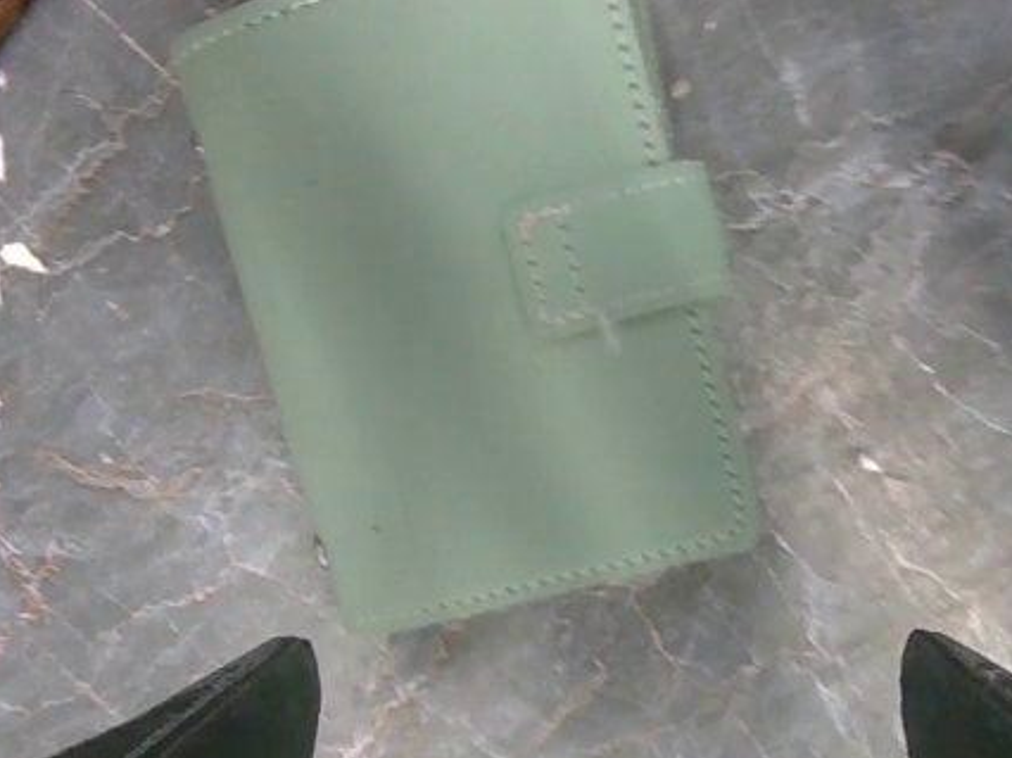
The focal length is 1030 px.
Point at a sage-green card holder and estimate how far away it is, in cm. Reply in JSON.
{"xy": [464, 293], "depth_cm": 17.0}
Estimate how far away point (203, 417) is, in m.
0.190
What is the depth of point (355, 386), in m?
0.175
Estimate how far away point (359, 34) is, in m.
0.162
